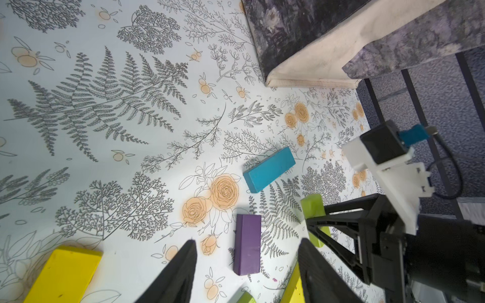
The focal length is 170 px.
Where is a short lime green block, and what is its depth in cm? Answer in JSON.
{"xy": [317, 211], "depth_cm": 23.5}
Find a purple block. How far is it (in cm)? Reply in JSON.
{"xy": [248, 222], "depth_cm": 20.7}
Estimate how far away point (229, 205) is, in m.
0.214
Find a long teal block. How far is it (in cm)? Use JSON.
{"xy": [263, 174], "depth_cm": 23.4}
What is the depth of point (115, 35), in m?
0.183
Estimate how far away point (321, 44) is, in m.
0.234
